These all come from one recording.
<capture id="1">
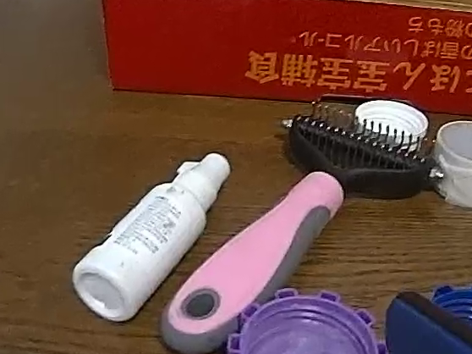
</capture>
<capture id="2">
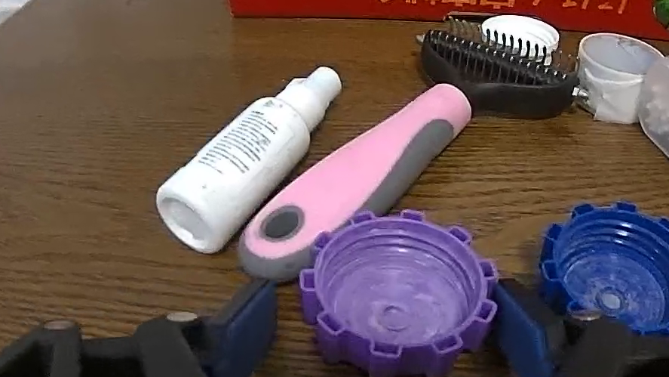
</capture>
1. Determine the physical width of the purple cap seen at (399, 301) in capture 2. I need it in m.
0.05m
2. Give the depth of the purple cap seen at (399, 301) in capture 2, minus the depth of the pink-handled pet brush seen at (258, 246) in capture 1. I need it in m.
-0.10m
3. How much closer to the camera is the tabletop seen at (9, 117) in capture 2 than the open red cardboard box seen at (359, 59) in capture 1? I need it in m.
0.11m
